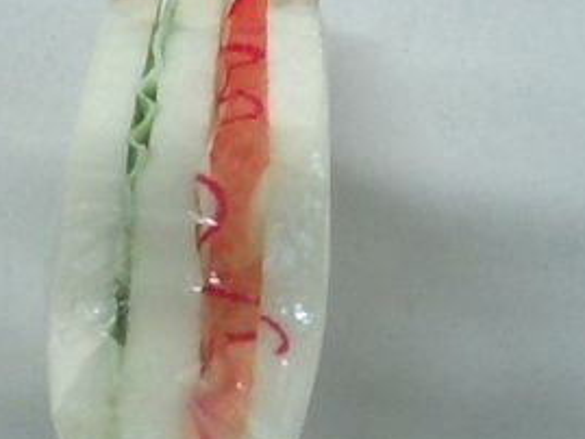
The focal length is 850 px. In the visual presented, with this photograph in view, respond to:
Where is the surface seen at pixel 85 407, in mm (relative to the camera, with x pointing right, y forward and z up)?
(-34, 134, -30)

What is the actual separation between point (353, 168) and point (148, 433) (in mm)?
138

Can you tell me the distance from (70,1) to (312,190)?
0.124 m

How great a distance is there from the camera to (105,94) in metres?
0.162

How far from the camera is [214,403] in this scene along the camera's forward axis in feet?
0.441

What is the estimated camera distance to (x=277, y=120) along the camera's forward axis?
0.515 feet

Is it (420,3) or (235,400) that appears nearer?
(235,400)

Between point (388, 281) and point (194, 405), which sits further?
point (388, 281)

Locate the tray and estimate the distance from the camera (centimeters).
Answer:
(583, 229), 26.2 centimeters

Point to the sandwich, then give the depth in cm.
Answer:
[194,270], 14.2 cm

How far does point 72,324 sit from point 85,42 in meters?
0.124

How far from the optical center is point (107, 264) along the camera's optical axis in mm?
144

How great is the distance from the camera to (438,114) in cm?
25.1

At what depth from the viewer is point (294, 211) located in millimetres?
148

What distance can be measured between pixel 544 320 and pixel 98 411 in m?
0.173

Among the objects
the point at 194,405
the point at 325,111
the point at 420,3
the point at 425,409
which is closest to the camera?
the point at 194,405

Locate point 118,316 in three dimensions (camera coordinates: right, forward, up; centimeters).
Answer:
(-2.9, 14.0, -1.6)

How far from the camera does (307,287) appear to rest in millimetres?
144

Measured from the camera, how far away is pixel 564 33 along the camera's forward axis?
0.248 m
